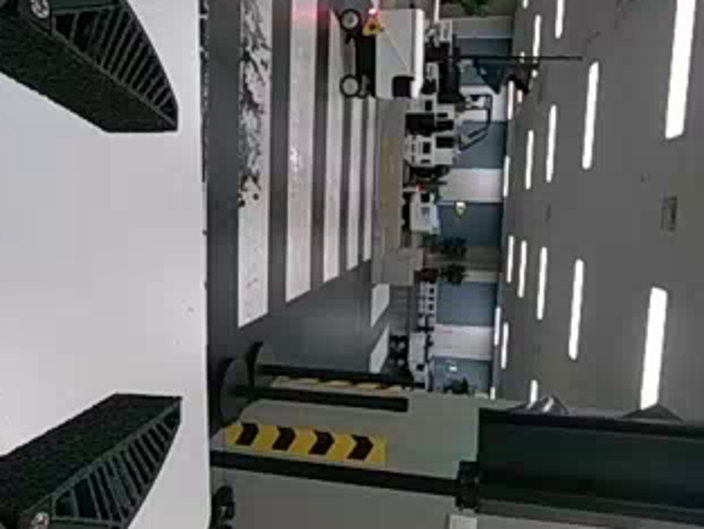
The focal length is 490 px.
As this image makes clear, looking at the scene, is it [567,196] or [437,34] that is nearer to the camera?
[567,196]

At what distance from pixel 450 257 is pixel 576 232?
5470 millimetres

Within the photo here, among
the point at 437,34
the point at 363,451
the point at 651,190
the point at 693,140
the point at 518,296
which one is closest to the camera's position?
the point at 363,451

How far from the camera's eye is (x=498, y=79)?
20.113 feet

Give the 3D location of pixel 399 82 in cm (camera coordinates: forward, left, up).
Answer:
(424.8, -41.4, 159.5)

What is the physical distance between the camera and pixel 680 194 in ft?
11.448

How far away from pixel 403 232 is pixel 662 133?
5999mm

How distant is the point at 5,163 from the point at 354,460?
2.186m

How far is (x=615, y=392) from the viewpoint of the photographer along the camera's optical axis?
4558mm

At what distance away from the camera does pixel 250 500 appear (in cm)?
240.7

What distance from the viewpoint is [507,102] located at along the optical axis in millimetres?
11246

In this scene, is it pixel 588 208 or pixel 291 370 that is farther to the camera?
pixel 588 208

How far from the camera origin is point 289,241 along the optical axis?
321.2cm

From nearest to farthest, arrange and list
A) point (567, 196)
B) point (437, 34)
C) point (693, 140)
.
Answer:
point (693, 140)
point (567, 196)
point (437, 34)

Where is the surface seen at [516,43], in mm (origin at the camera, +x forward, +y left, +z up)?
(11591, -3952, 5311)

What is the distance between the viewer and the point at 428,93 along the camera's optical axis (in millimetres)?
8710

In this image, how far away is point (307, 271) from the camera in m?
3.676

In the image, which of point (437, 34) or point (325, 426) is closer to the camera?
point (325, 426)

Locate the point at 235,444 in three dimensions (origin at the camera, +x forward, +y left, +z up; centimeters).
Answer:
(239.9, 57.1, -88.1)

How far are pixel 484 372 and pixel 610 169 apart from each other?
748.6 centimetres

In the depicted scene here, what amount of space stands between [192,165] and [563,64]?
833.6 centimetres

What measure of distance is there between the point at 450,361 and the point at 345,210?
7.965 meters

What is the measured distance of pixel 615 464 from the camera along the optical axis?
1.412m
